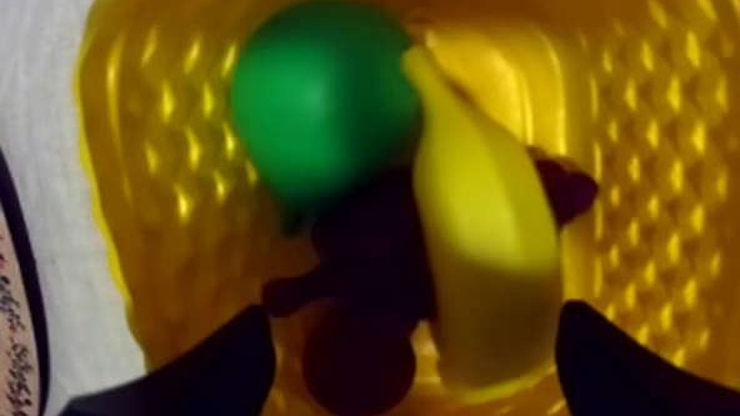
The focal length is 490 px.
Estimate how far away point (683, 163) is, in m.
0.157
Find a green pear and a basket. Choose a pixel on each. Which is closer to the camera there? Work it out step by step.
Green pear: pixel (321, 95), depth ≈ 12.9 cm
Basket: pixel (663, 128), depth ≈ 16.3 cm
Depths: 12.9 < 16.3
Closer to the camera: green pear
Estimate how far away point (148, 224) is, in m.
0.106
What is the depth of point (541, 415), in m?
0.207
